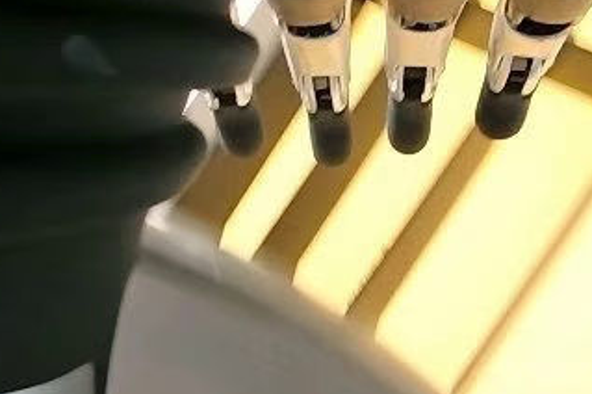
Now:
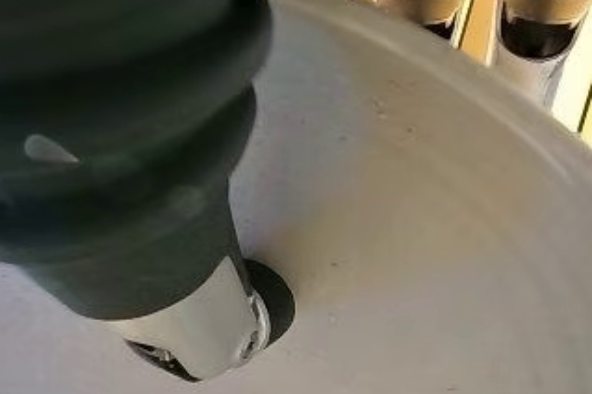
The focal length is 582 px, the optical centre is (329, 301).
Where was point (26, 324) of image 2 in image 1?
out of view
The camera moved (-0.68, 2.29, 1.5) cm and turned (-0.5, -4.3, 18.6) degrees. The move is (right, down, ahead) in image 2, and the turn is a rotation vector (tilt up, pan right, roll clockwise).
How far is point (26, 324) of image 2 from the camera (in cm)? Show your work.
Same point in image 1: out of view, so can't triangulate
Depth by eye ≈ 15.1 cm
